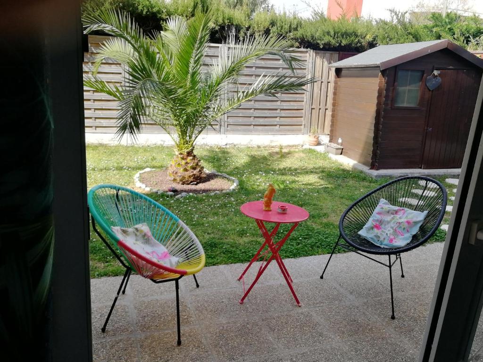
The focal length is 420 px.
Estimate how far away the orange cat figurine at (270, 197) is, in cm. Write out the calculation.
Edges: (272, 184), (265, 210)
Actual size ≈ 19.3 cm
Size in pixels = √((272 - 265)² + (210 - 184)²) = 27 px
Distance from the camera = focal length × actual size / size in pixels = 420 × 19.3 / 27 = 300.2 cm
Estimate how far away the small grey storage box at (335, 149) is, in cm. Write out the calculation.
Edges: (324, 146), (342, 151)
Actual size ≈ 33.4 cm
Size in pixels = √((342 - 324)² + (151 - 146)²) = 19 px
Distance from the camera = focal length × actual size / size in pixels = 420 × 33.4 / 19 = 738.3 cm
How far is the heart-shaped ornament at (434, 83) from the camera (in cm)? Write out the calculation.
Edges: (425, 82), (441, 82)
Actual size ≈ 24.8 cm
Size in pixels = 441 - 425 = 16 px
Distance from the camera = focal length × actual size / size in pixels = 420 × 24.8 / 16 = 651.0 cm
